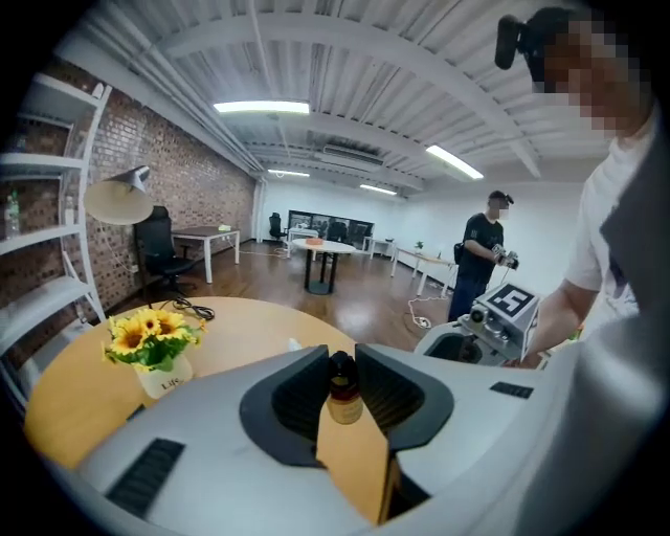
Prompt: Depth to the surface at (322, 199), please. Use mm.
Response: 5540 mm

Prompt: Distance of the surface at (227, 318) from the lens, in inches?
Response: 18.6 in

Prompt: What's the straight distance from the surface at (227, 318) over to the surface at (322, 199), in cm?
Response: 566.0 cm

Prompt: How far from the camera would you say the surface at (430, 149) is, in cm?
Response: 173.9 cm

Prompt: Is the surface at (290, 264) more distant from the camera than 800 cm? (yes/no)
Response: no

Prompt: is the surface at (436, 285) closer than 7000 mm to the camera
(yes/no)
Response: yes

